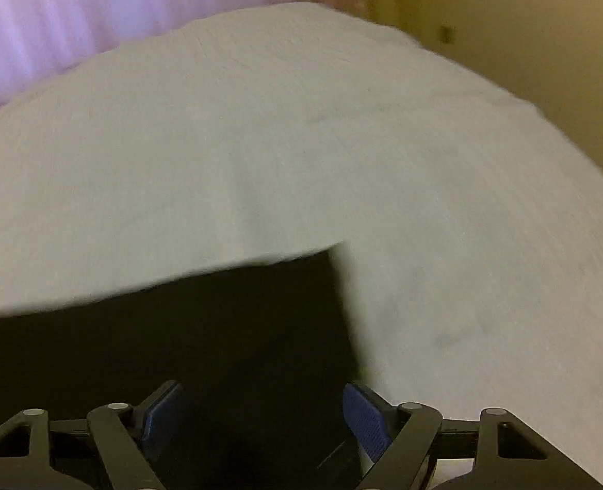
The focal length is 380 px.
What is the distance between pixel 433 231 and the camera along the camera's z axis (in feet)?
1.035

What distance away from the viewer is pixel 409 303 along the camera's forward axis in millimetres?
271

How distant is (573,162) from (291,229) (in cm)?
36.5

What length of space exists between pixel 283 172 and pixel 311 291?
0.154m

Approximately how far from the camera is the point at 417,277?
0.935ft

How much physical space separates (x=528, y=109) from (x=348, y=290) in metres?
0.422

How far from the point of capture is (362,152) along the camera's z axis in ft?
1.293

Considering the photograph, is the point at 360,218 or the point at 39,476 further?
the point at 360,218

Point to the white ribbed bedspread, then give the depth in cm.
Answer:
[441,186], 35.3 cm

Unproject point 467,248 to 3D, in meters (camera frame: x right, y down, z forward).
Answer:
(0.138, 0.000, 0.301)

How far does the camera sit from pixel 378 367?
0.762 ft

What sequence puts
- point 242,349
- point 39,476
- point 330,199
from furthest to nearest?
point 330,199
point 242,349
point 39,476

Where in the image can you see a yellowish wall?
(560, 16)

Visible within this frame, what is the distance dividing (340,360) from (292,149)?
0.248 meters

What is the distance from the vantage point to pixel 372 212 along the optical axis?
33.4cm

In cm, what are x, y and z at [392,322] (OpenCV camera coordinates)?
(6.4, 5.2, 25.9)

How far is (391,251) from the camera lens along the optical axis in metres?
0.303

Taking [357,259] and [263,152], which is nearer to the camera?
[357,259]

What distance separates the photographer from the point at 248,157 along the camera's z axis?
40.8cm
